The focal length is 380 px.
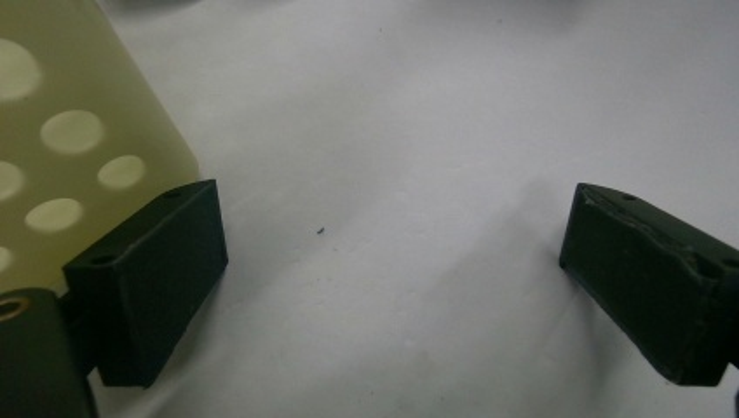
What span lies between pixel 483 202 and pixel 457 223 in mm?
10

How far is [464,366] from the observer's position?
3.47 inches

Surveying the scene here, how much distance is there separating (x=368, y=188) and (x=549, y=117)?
0.207 ft

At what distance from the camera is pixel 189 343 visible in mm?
90

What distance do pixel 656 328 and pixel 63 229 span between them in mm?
120

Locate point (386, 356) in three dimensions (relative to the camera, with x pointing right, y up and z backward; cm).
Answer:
(0.4, -3.5, -8.9)

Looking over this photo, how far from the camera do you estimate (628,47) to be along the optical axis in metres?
0.133

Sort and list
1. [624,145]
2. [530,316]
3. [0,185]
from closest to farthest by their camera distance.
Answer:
[0,185], [530,316], [624,145]

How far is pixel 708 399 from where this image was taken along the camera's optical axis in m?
0.085

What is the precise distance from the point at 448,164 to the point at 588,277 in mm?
47

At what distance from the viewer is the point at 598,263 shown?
0.078m

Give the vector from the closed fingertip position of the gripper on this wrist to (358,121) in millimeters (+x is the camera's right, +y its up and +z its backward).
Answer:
(-8, 23, -10)

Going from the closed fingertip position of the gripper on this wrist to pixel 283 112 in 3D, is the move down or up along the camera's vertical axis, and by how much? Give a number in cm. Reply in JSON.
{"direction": "up", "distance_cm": 2.6}

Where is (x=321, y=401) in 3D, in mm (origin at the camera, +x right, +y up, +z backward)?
(-11, -43, -85)

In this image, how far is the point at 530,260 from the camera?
0.325 ft

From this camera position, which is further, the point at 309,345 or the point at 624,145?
the point at 624,145

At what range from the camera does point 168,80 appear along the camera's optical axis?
12.3 centimetres

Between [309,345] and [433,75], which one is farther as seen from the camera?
[433,75]

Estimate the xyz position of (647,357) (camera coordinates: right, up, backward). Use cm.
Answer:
(5.0, -2.7, -6.8)

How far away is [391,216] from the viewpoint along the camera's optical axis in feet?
0.341

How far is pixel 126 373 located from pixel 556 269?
0.097m

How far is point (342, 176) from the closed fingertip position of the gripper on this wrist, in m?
0.013

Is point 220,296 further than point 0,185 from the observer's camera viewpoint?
Yes

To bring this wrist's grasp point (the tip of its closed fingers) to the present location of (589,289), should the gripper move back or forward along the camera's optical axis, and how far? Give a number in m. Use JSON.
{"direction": "back", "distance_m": 0.027}

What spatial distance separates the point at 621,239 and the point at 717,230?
0.187 ft

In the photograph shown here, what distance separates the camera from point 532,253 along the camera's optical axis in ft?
0.328

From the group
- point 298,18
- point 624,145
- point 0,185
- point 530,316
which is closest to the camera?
point 0,185
